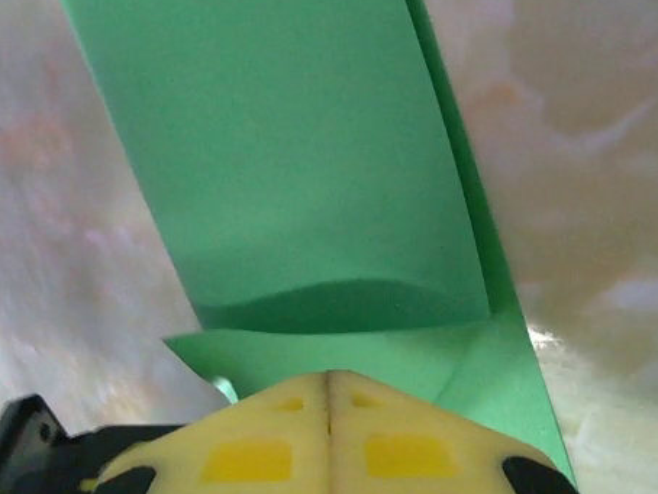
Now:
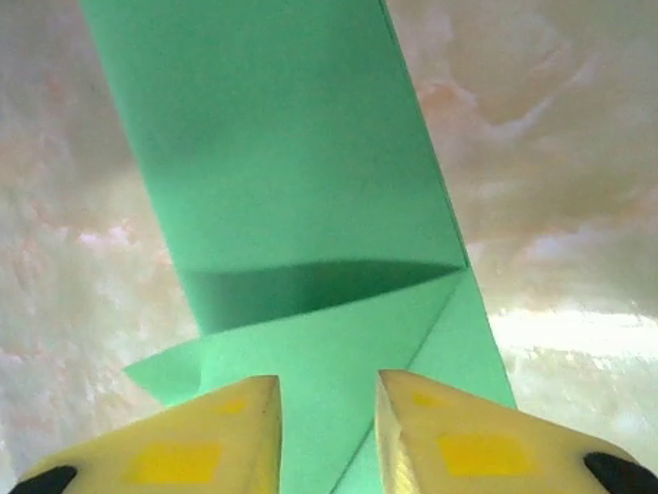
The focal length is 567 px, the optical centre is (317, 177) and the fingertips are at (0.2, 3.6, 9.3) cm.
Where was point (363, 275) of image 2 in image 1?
[388, 306]
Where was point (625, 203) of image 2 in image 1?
out of view
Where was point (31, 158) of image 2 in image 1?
[34, 148]
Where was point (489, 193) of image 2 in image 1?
[555, 222]
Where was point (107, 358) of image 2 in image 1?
[118, 360]
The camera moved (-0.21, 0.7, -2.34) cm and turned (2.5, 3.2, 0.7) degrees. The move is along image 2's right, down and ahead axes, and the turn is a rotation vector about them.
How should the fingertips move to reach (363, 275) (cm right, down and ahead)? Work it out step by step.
Match in image 1: (388, 306)
Lens distortion: small
Without the rotation = (388, 306) rotated by (-2.5, -3.2, -0.7) degrees = (358, 331)
Parallax in y = 331 - 275 = 56 px
Pixels from centre = 331 - 177 = 154 px
Depth = (focal length · move down - pixels from centre · move ahead) / parallax = (567 · 0.7 - 154 · (-2.34)) / 56 = (396.9 - (-360.36)) / 56 = 757.26 / 56 = 13.5 cm
Right of the camera = (x - centre x) · depth / focal length = (363 - 317) · 13.5 / 567 = 1.1 cm
Down from the camera = (y - centre y) · depth / focal length = (275 - 177) · 13.5 / 567 = 2.3 cm
Offset = (right, down, depth) - fingertips = (1.1, 2.3, 13.5) - (0.2, 3.6, 9.3) = (0.9, -1.3, 4.2) cm
Would closing now pinch that exact spot? no
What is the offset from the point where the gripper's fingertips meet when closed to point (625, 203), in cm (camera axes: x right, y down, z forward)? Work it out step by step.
Match in image 1: out of view, so can't triangulate
Depth ≈ 9.6 cm
Right of the camera = (x - centre x) · depth / focal length = (625 - 317) · 9.6 / 567 = 5.2 cm
Down from the camera = (y - centre y) · depth / focal length = (203 - 177) · 9.6 / 567 = 0.4 cm
Offset = (right, down, depth) - fingertips = (5.2, 0.4, 9.6) - (0.2, 3.6, 9.3) = (5.0, -3.2, 0.3) cm
Would closing now pinch that exact spot? no
